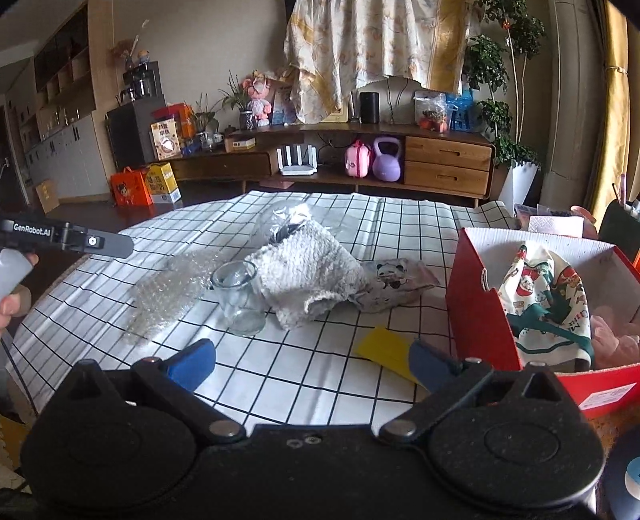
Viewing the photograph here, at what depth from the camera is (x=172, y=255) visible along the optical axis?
0.519m

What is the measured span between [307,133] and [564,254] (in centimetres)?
179.7

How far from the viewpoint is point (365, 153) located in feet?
5.345

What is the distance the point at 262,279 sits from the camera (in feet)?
1.235

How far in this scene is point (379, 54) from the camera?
1.375 meters

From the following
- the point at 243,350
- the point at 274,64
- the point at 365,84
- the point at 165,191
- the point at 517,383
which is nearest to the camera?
the point at 517,383

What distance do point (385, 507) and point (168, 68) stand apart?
2.876m

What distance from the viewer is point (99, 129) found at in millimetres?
2097

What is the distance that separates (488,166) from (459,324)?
149.2cm

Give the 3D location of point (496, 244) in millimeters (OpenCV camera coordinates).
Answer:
(223, -35, 317)

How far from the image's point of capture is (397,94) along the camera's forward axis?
162.6 cm

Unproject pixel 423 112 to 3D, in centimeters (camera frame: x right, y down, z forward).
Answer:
(62.5, -92.0, 145.2)

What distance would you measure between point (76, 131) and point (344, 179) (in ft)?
9.642

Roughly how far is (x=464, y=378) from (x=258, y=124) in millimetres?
2161

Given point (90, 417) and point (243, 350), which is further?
point (243, 350)

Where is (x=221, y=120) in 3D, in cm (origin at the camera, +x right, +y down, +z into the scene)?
(-72.7, -118.4, 203.0)

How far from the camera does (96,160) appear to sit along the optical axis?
7.517ft

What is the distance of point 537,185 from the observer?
144.2 cm

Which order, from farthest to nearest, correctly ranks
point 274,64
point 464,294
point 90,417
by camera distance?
point 274,64, point 464,294, point 90,417

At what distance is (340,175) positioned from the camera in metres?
1.796

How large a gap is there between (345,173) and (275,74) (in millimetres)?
859

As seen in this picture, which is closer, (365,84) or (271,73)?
(365,84)

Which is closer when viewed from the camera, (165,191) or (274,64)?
(274,64)
